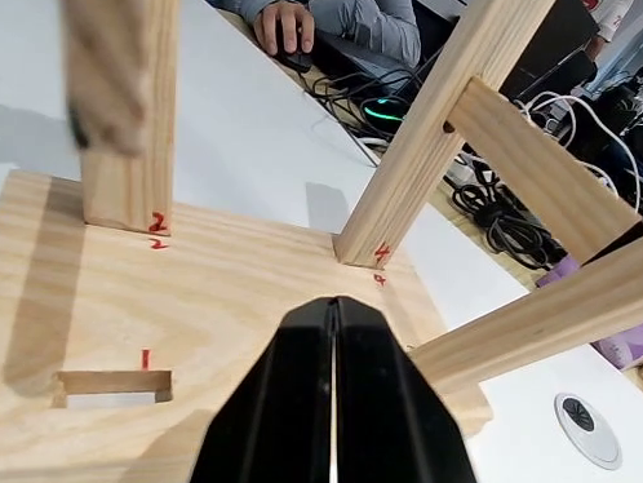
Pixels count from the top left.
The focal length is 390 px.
Query: How far into the scene is the board at column 244, row 287, counting from the camera?
Result: 0.182 meters.
Query: How far into the scene is pixel column 172, row 97, counting from the camera?
Result: 0.152 meters.
Query: How far into the scene is pixel column 471, row 466, counting from the camera?
Result: 0.055 meters.
